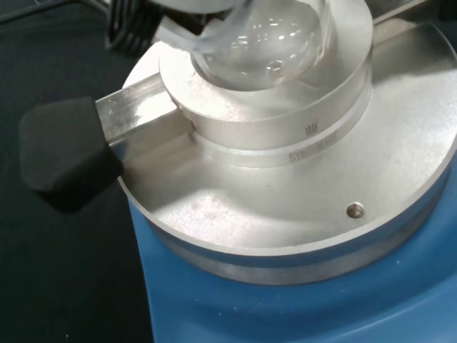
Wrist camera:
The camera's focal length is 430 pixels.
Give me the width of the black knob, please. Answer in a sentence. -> For the black knob, the width is 3.0 cm.
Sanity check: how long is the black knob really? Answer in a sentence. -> The object referred to as the black knob is roughly 4.4 cm long.
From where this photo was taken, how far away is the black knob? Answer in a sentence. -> As far as I can tell, the black knob is 15.4 cm from the camera.
